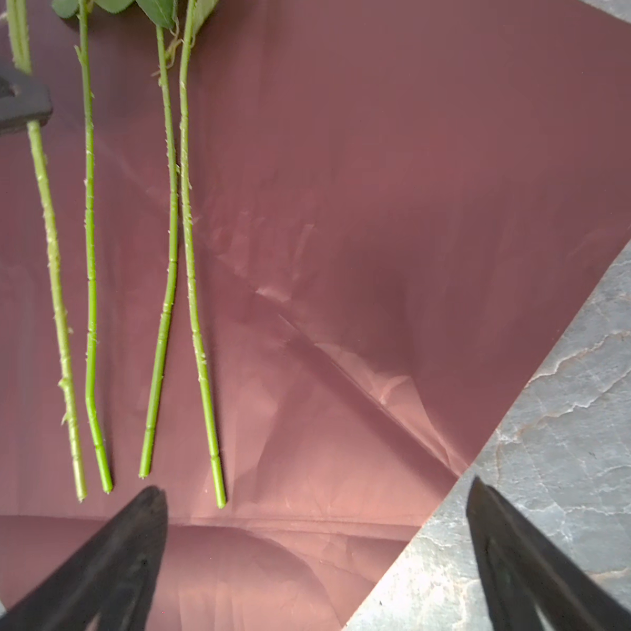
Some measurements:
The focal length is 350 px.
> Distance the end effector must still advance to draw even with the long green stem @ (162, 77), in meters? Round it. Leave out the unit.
0.27
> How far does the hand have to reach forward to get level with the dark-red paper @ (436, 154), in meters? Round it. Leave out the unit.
0.18
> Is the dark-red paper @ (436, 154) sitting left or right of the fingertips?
right
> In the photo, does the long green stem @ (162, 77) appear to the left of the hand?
Yes
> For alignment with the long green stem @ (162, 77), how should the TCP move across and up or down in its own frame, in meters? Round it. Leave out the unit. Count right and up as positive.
[-0.12, 0.11]
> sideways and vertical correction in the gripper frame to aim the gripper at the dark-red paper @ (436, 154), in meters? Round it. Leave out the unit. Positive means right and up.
[0.08, 0.07]
